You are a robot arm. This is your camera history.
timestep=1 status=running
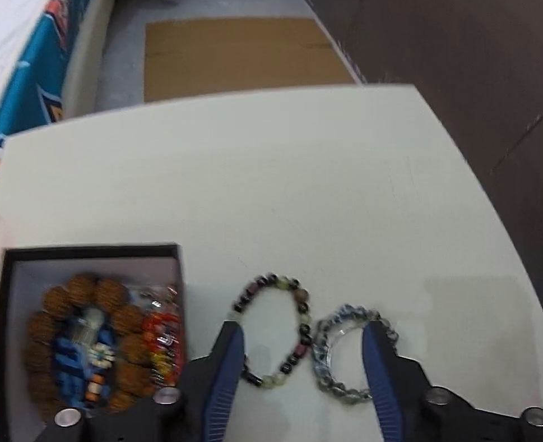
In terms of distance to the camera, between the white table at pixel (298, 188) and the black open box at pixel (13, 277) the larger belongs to the white table.
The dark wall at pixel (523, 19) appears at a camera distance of 46.3 cm.
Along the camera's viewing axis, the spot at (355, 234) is 25.3 cm out.
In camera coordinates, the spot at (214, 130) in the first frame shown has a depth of 28.3 cm.
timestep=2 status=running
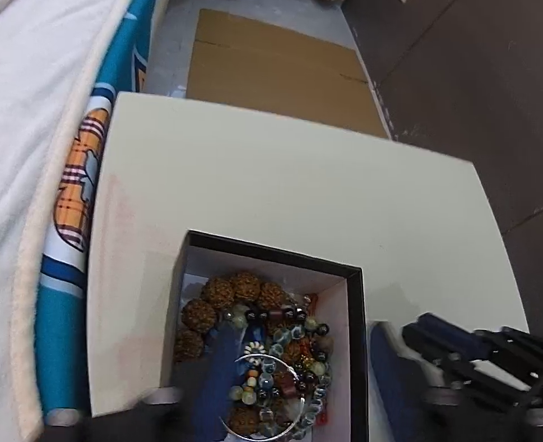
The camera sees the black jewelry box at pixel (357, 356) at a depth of 17.8 cm.
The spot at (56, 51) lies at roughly 25.6 cm from the camera.
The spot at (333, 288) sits 21.2 cm from the camera.
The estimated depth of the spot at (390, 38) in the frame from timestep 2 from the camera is 116.7 cm.
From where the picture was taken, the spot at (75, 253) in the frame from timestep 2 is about 20.3 cm away.
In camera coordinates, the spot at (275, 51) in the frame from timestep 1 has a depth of 110.4 cm.
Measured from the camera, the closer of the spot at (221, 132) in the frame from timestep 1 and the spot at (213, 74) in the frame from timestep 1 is the spot at (221, 132) in the frame from timestep 1.
